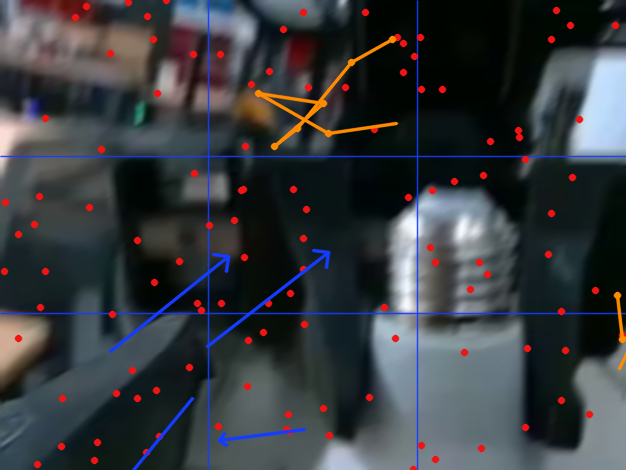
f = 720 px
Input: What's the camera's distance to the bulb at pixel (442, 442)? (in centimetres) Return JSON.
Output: {"answer_cm": 13.3}
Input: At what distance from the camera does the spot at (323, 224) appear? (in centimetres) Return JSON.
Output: {"answer_cm": 18.1}
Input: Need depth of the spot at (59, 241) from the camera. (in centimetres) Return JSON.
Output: {"answer_cm": 154.5}
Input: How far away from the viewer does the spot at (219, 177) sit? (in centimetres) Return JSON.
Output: {"answer_cm": 21.6}
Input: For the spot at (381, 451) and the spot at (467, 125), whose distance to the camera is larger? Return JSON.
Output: {"answer": "spot at (467, 125)"}
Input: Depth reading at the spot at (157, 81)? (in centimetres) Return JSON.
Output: {"answer_cm": 402.9}
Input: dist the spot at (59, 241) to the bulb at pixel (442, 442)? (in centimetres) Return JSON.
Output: {"answer_cm": 151.8}
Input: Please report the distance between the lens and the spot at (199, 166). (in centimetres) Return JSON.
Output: {"answer_cm": 21.3}
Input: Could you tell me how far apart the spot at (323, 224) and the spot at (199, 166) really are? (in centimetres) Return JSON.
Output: {"answer_cm": 5.1}
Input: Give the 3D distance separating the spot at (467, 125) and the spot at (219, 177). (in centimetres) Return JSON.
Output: {"answer_cm": 7.4}
